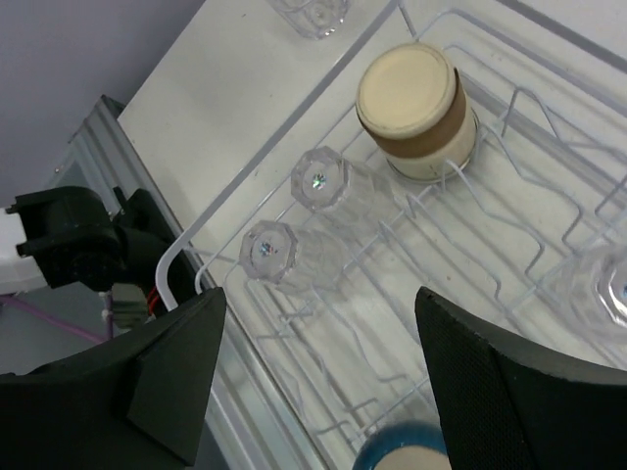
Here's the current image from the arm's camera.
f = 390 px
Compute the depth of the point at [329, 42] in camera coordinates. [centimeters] Approximately 40.6 centimeters.
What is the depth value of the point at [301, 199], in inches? Roughly 11.1 inches.
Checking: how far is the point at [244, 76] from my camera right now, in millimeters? 453 millimeters.
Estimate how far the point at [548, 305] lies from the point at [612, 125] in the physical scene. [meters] It's about 0.140 meters.
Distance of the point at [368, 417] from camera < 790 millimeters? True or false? true
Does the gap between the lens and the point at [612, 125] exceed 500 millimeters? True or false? false
